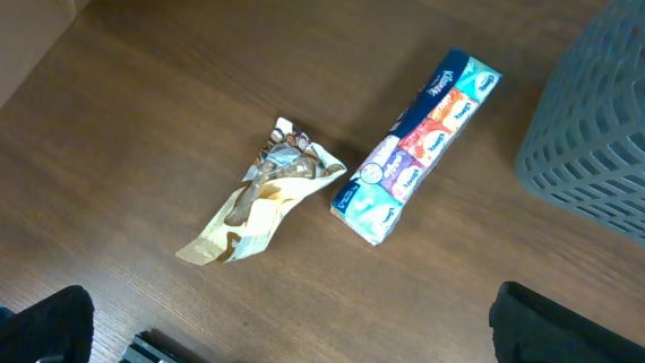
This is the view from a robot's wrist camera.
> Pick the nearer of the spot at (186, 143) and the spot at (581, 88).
the spot at (581, 88)
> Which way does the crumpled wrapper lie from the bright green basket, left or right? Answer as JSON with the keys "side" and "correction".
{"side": "left", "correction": "The basket is grey-blue, not bright green."}
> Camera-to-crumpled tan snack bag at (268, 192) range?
43.4 cm
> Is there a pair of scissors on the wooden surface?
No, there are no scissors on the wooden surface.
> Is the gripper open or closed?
The gripper is open, with its black fingers spread wide apart.
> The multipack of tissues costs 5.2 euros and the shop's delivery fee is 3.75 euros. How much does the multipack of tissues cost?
The multipack of tissues costs 5.2 euros.
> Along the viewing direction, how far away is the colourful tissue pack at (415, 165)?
43.5 cm
